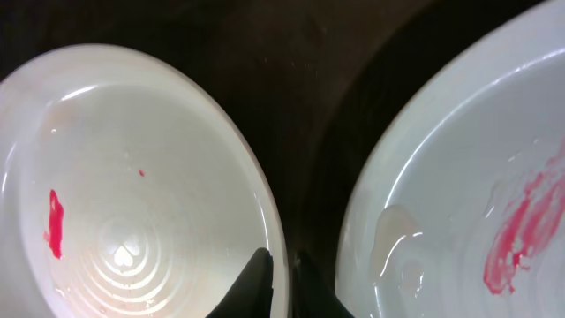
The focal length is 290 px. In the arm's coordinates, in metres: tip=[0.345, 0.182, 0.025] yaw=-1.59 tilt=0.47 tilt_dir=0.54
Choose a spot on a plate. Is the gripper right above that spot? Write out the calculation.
Plate: pixel (452, 253)
Where the gripper would land: (298, 235)
Offset right in the image: about 0.059 m
Offset up in the image: about 0.000 m
Image right, in the arm's axes = (cos(yaw), sin(yaw)) = (cos(-1.59), sin(-1.59)) = (-0.019, -1.000)
Image up, in the arm's axes = (-sin(yaw), cos(yaw)) = (1.000, -0.019)
Move = offset right * image right + offset up * image up = 0.059 * (-0.019, -1.000) + 0.000 * (1.000, -0.019) = (-0.001, -0.059) m
Goal = tip + move = (0.345, 0.182) + (-0.001, -0.059) = (0.344, 0.123) m
Distance to move = sqrt((-0.001)^2 + (-0.059)^2) = 0.059 m
Lined up (within 0.02 m)? 0.059 >= 0.02, so no
